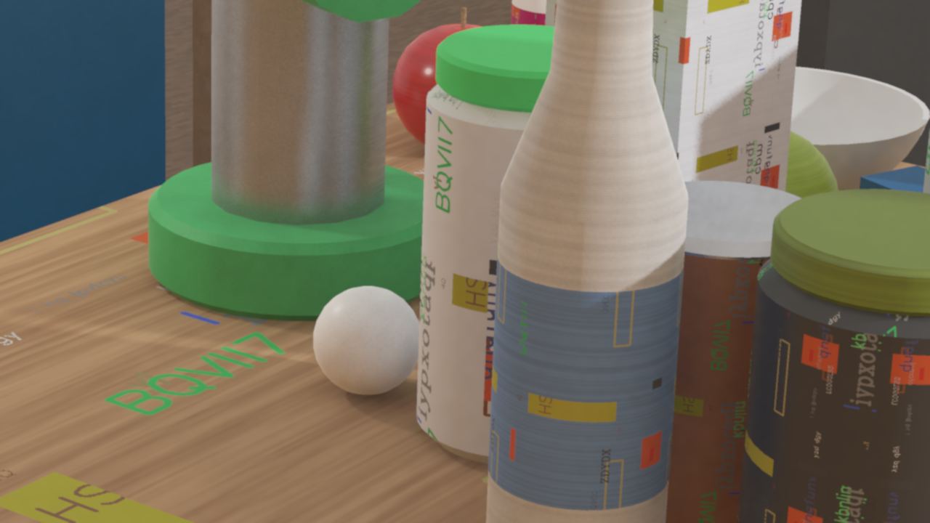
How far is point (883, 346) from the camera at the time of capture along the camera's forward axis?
74.5 centimetres

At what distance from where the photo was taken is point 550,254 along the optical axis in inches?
30.51

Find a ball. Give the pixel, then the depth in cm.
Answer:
(367, 340), 96.0 cm

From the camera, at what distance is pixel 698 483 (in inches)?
34.04

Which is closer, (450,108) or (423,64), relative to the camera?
(450,108)

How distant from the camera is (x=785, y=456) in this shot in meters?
0.775

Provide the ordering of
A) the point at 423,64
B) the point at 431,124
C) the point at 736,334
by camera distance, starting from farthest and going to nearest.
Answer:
the point at 423,64 → the point at 431,124 → the point at 736,334

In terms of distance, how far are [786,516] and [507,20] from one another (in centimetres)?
423.1

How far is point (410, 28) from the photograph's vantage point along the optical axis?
4887 millimetres

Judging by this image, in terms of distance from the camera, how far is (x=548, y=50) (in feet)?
2.955

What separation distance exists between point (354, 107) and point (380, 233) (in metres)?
0.055

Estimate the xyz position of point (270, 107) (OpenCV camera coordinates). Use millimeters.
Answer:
(-82, -65, 1051)

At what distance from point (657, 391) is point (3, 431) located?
27.6 cm

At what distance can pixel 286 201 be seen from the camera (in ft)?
3.491

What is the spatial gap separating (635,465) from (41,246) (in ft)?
1.377

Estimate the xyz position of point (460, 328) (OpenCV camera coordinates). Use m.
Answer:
(-0.002, 0.025, 0.909)

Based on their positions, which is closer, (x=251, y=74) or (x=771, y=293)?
(x=771, y=293)

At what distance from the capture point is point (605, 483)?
2.620ft
